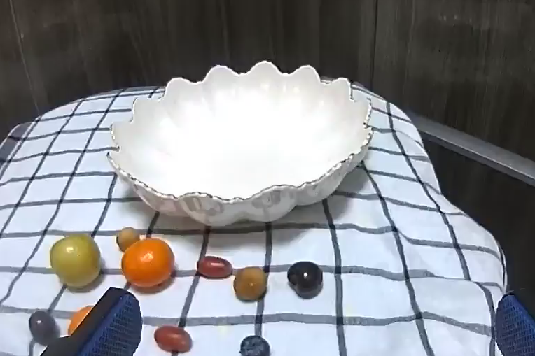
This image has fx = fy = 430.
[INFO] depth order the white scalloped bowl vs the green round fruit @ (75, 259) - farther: The white scalloped bowl
